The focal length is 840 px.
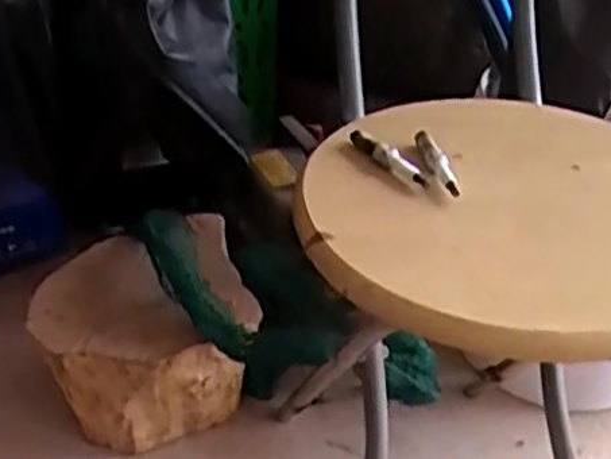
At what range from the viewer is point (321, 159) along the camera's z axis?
59.1cm

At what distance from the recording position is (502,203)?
55.3cm

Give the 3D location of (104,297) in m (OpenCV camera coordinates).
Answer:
(-0.202, 0.068, 0.851)

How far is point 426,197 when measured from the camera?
1.808 feet

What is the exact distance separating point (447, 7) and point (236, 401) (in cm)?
59.9

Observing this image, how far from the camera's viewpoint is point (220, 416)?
0.93 meters

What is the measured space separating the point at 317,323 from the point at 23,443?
0.34 meters

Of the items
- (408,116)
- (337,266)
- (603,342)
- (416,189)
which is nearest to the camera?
(603,342)

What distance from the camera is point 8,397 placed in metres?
0.94

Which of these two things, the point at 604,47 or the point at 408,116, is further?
the point at 604,47

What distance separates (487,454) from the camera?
926 millimetres

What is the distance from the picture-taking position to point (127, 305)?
33.25 inches

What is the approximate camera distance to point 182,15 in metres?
1.00

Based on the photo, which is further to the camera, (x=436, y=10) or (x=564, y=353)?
(x=436, y=10)

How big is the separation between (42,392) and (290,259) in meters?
0.31

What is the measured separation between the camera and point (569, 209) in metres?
0.54

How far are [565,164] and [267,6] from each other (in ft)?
2.21

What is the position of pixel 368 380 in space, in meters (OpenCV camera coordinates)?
(0.051, 0.120, 0.671)

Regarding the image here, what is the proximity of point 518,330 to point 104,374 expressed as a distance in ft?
1.57

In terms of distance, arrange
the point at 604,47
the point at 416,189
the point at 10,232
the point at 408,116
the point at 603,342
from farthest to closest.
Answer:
the point at 10,232, the point at 604,47, the point at 408,116, the point at 416,189, the point at 603,342

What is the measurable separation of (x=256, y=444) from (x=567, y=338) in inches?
21.51

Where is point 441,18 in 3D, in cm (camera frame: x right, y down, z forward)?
(18.8, -29.1, 115.2)

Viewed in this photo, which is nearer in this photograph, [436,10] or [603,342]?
[603,342]
